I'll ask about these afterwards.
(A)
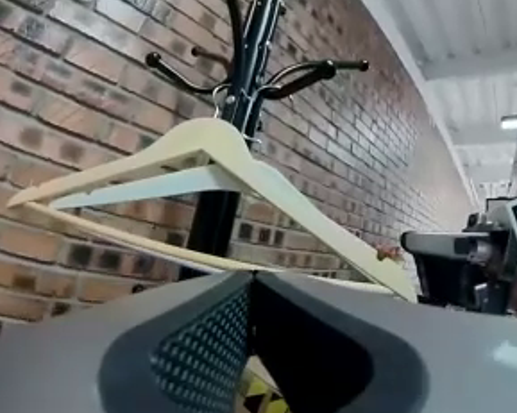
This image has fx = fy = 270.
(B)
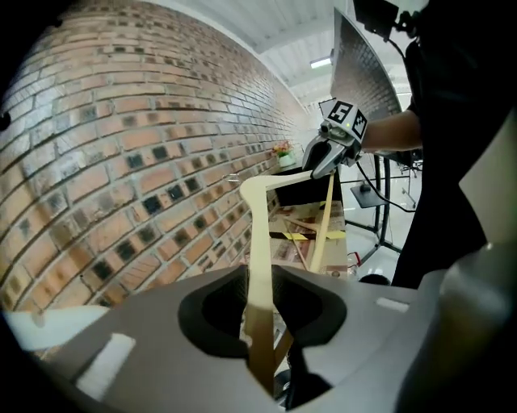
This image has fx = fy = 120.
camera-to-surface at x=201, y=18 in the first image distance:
548 mm.
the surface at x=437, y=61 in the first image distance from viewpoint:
1987 mm.
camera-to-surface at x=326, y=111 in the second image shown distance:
1391 mm.
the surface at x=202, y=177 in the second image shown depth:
400 mm.
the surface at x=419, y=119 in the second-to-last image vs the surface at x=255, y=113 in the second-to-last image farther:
The surface at x=419, y=119 in the second-to-last image.
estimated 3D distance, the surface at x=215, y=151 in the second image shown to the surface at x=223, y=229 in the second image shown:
309 mm.
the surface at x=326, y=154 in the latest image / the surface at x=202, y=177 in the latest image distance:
383 mm.
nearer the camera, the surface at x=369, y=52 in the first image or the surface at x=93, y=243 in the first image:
The surface at x=93, y=243 in the first image.
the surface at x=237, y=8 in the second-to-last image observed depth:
271 mm.
